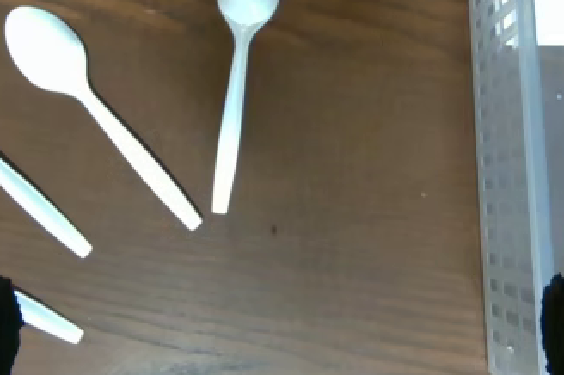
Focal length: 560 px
**Question:** Tell me the sideways offset of the white spoon at (47,47) relative to the end effector. (in centimetres)
**Answer:** Left: 13.2 cm

**Question:** Would a 10 cm advance of the TCP along its approach vector fall short of the white spoon at (47,47)? Answer yes or no.
**Answer:** Yes

